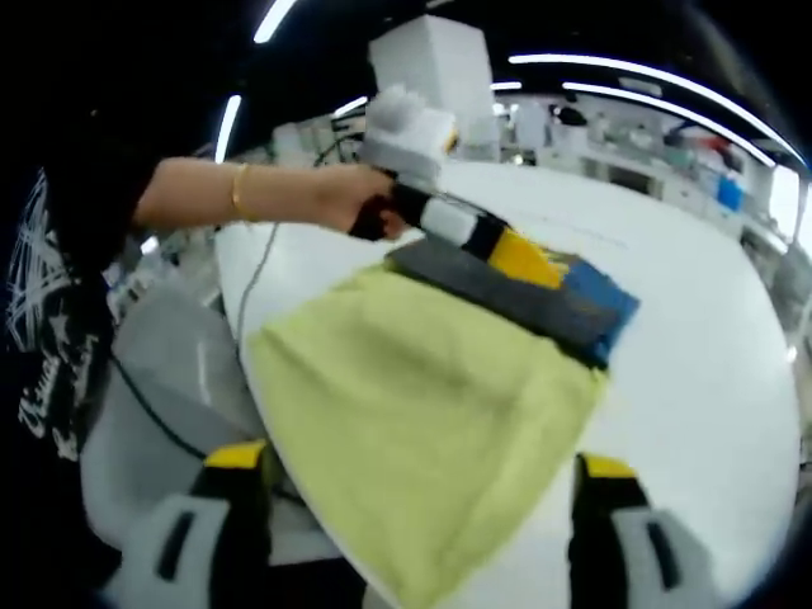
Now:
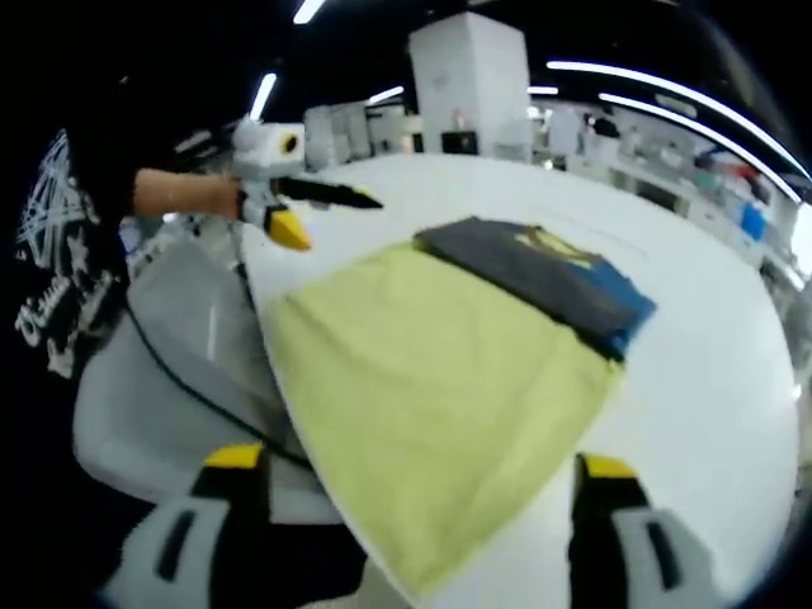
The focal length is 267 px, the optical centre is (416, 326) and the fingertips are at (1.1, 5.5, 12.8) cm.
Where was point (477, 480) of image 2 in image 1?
[468, 503]
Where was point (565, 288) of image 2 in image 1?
[542, 297]
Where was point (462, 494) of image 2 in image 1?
[454, 517]
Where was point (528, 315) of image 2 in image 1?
[506, 330]
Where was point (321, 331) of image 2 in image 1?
[302, 363]
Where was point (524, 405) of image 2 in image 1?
[509, 424]
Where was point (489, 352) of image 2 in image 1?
[467, 374]
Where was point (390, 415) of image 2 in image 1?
[374, 446]
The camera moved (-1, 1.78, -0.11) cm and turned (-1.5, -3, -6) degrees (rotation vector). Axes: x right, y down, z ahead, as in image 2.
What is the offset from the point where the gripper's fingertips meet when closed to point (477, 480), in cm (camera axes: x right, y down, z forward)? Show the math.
Match in image 1: (468, 503)
Lens distortion: too large to triangulate
Depth by eye ≈ 15.0 cm
Right of the camera ≈ 4.0 cm
Down from the camera ≈ 10.0 cm
Offset = (right, down, depth) - fingertips = (4.0, 10.0, 15.0) - (1.1, 5.5, 12.8) = (2.9, 4.5, 2.2) cm
Between the fingers? no
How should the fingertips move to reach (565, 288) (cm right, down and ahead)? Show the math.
Match in image 1: (542, 297)
Lens distortion: too large to triangulate
Depth by eye ≈ 27.6 cm
Right of the camera ≈ 17.4 cm
Down from the camera ≈ -4.5 cm
Offset = (right, down, depth) - fingertips = (17.4, -4.5, 27.6) - (1.1, 5.5, 12.8) = (16.3, -10.0, 14.8) cm
Between the fingers? no
